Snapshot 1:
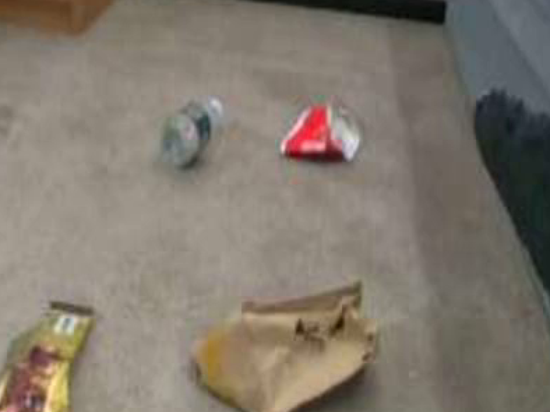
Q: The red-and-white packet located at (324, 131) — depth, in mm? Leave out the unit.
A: 1133
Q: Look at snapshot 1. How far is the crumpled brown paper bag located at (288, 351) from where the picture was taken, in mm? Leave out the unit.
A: 687
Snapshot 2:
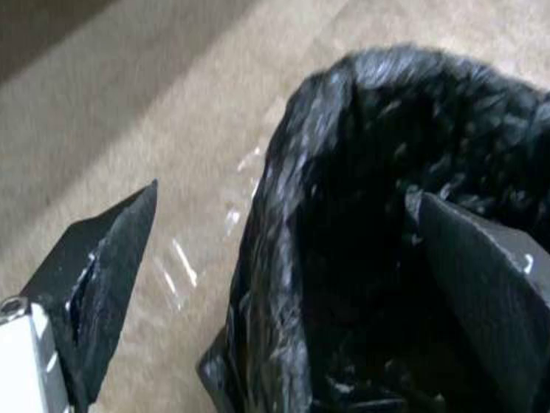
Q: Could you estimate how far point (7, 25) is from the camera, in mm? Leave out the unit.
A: 465
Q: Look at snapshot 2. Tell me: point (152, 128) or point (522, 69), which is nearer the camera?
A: point (152, 128)
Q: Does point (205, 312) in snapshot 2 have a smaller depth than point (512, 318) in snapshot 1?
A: yes
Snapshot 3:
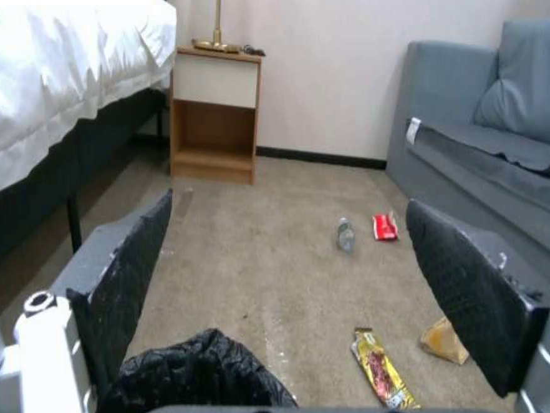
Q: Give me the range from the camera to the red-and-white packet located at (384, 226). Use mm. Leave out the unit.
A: 1245
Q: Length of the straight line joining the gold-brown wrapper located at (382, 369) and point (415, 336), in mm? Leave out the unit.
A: 180
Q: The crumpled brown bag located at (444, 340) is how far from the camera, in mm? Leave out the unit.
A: 751
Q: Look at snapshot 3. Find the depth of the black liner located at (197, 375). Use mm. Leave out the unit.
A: 304
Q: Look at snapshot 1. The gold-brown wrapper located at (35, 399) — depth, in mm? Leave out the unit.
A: 616
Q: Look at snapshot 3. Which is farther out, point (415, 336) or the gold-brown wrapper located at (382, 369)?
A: point (415, 336)
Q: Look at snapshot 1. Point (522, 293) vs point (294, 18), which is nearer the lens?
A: point (522, 293)
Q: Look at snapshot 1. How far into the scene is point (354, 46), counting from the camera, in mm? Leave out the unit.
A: 1564
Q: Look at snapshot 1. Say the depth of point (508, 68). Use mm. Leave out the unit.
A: 1037
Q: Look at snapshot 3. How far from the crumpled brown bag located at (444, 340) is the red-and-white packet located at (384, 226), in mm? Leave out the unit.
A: 527
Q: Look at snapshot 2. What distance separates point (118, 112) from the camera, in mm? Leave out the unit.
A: 463
